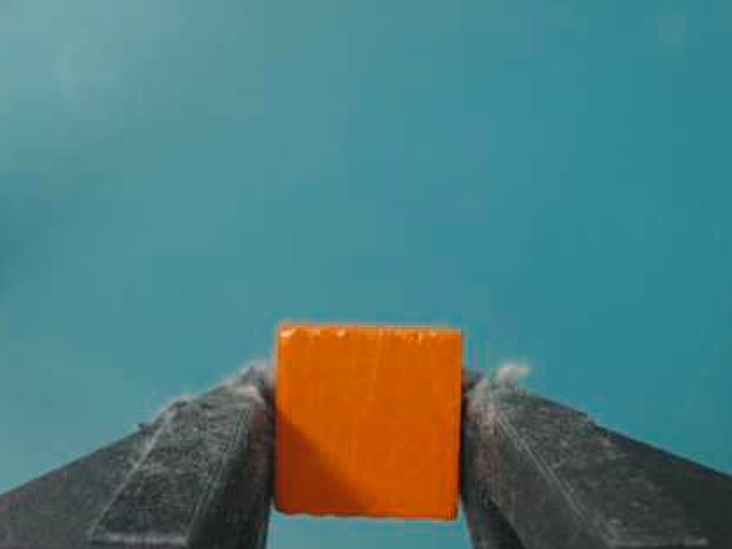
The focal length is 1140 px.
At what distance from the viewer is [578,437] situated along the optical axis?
0.400 ft

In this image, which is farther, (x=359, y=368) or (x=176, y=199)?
(x=176, y=199)

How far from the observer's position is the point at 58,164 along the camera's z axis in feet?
1.100

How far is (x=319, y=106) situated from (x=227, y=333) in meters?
0.072

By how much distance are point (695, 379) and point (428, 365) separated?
0.220 m

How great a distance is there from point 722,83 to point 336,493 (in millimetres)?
238

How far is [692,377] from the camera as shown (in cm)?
33.9

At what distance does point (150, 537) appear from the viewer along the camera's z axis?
92 millimetres

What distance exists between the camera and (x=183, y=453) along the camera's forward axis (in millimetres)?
115

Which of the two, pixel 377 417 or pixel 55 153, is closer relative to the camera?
pixel 377 417

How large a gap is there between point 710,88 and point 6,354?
0.219 metres

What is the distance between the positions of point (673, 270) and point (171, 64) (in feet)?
0.518

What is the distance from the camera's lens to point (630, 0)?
1.094 ft

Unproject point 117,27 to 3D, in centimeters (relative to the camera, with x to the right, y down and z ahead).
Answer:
(-7.3, -7.2, 33.5)

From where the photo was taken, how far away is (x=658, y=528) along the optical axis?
0.095 m

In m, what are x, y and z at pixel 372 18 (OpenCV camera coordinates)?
(0.002, -0.074, 0.333)

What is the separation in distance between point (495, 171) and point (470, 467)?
207 mm

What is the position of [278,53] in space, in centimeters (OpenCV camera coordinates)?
(-2.5, -6.4, 33.4)

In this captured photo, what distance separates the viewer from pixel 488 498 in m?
0.130

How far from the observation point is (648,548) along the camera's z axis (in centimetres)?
9.2
